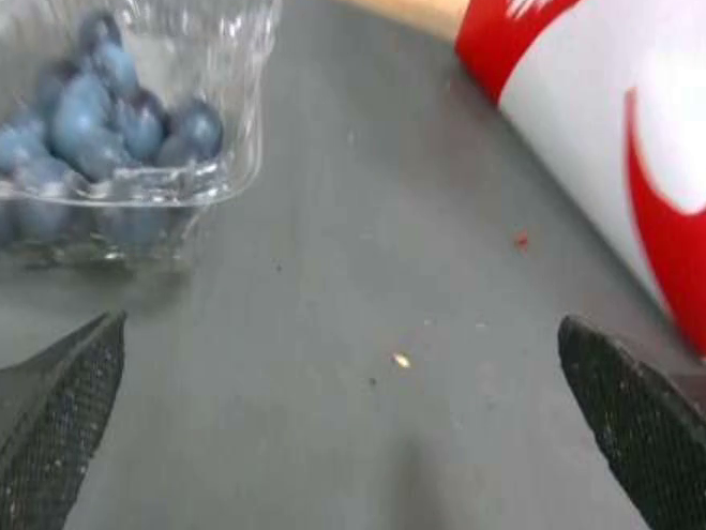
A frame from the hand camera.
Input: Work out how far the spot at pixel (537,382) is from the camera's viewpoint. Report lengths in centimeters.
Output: 19.1 centimeters
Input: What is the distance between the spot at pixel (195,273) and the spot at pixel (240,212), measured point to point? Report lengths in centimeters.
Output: 3.5 centimeters
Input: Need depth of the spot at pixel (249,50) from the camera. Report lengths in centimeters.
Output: 29.2 centimeters
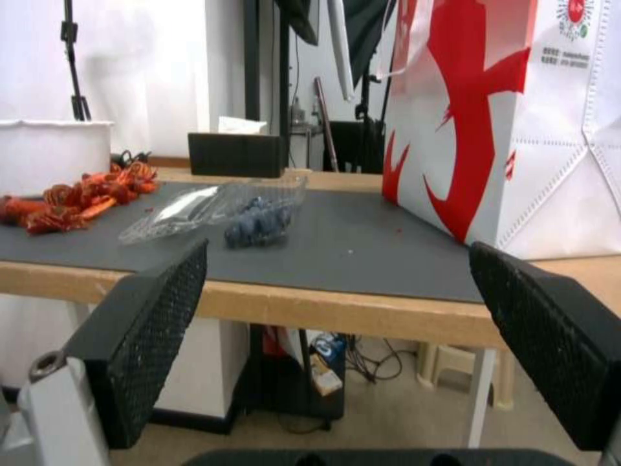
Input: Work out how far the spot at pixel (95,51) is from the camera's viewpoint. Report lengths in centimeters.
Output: 90.6 centimeters
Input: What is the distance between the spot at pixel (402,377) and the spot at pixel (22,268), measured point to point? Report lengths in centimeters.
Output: 142.6 centimeters
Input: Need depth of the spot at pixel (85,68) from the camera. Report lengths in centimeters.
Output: 92.0 centimeters
